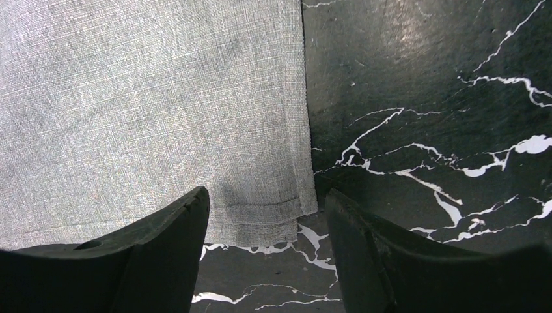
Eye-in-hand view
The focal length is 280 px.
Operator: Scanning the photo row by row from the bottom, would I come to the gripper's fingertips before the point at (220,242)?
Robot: no
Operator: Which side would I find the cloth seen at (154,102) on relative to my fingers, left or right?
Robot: left
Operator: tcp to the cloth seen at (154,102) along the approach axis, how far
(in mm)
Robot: 42 mm
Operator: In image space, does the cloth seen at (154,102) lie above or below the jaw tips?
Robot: above
